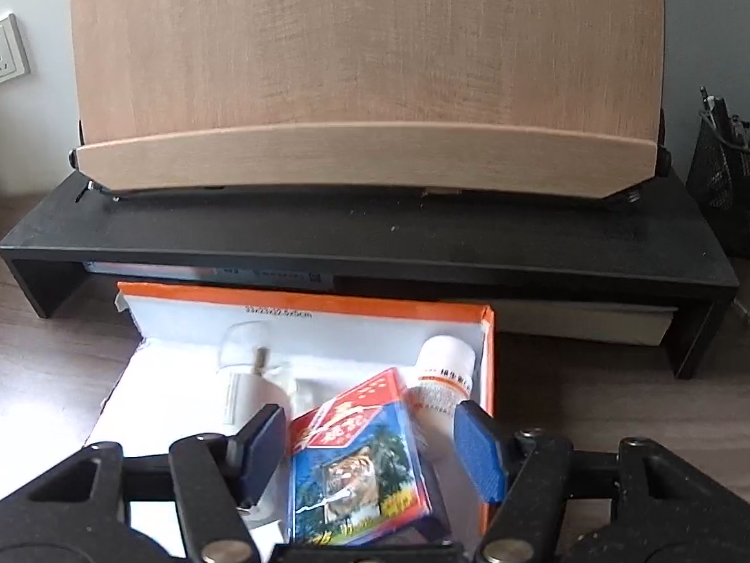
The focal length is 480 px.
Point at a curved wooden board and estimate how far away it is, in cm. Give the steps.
Pixel: (456, 155)
Endpoints: (366, 184), (367, 122)
Span in pixels = sqrt((367 - 366)^2 + (184 - 122)^2) = 62 px
Physical span ≈ 3.5 cm
Distance from the camera = focal length * physical span / span in pixels = 480 * 3.5 / 62 = 27.1 cm
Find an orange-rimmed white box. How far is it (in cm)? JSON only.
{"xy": [330, 341], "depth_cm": 26.7}
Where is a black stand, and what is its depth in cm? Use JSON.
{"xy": [649, 251], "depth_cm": 21.7}
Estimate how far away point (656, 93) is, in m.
0.213
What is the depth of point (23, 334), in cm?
32.7
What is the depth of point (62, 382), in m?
0.286
